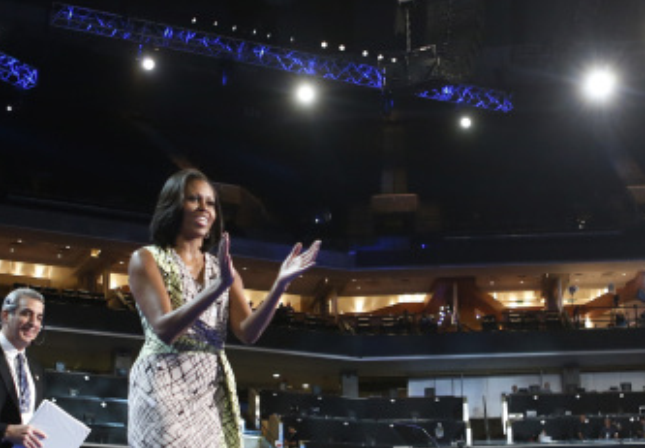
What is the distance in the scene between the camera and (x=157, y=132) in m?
38.9

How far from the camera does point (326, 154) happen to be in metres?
40.6

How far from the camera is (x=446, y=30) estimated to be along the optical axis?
30011 mm

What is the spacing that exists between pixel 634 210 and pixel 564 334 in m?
5.90

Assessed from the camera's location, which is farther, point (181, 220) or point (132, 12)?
point (132, 12)

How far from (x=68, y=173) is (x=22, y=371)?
3304 centimetres

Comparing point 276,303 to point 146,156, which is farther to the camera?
point 146,156

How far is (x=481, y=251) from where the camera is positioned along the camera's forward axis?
36.5 metres

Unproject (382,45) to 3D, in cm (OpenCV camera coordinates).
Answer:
(201, -590, 3693)

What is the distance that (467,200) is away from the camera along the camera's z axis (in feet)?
129

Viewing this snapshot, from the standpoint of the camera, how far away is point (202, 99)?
126 ft

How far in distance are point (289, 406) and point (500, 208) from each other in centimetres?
1296

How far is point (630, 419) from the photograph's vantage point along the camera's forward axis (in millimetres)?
29643

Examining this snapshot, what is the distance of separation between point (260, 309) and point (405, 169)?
36.4 metres

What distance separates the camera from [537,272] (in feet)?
122

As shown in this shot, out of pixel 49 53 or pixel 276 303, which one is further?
pixel 49 53

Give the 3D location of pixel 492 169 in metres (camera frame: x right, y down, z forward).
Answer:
(6.18, -1.95, 39.72)

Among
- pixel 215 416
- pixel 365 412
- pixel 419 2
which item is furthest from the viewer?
pixel 419 2

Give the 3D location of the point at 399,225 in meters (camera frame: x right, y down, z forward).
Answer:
(2.71, 0.07, 38.20)

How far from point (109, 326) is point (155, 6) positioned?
10.7 meters

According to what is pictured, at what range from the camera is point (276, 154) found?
1586 inches

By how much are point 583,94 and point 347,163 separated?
8828mm

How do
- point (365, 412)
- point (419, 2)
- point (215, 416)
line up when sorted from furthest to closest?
point (419, 2) > point (365, 412) > point (215, 416)
